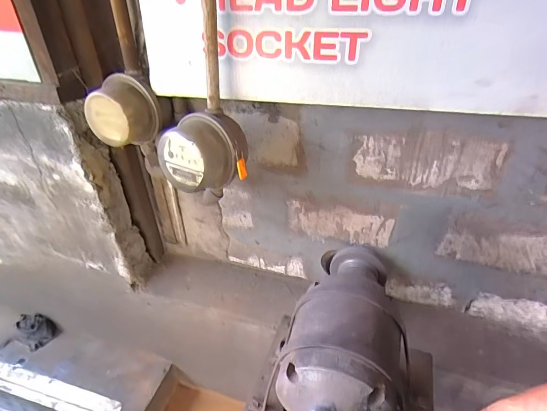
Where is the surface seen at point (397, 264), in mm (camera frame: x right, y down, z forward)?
(354, 168, 1020)

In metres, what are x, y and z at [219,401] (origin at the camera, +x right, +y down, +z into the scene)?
(-0.206, 0.749, 1.360)

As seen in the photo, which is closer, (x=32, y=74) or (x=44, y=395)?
(x=32, y=74)

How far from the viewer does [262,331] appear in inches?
42.66

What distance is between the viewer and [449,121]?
2.450 ft

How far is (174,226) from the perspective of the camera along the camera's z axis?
3.952 ft

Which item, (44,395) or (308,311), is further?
(44,395)

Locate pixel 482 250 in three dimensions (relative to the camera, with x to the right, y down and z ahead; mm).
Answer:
(541, 117, 921)

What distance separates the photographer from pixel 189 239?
47.30 inches

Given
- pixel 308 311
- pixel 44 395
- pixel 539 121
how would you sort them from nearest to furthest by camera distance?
pixel 308 311, pixel 539 121, pixel 44 395

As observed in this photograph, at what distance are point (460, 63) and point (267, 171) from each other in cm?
51.5

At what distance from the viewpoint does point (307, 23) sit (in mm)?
680

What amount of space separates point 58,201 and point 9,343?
82.9 centimetres

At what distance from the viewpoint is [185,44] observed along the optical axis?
77.5cm

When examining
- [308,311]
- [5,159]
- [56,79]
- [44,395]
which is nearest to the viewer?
[308,311]

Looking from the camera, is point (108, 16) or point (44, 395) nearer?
point (108, 16)

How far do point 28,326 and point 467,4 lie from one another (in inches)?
71.18

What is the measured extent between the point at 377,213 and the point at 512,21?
1.640 feet

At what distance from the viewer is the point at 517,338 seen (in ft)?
3.264

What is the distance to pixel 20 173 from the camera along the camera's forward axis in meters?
1.022

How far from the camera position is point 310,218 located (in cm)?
103.2

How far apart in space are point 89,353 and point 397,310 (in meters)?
1.180

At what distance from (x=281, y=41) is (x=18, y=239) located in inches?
44.12
